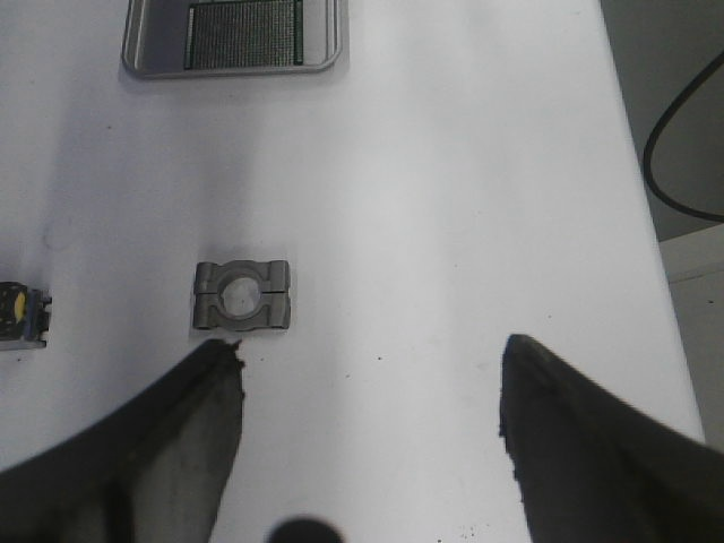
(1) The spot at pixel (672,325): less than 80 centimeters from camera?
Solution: yes
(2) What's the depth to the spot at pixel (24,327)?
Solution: 30 centimeters.
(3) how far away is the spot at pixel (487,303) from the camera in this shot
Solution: 32 centimeters from the camera.
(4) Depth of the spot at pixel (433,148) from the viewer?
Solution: Around 35 centimeters.
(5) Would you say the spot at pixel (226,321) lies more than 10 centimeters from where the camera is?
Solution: yes
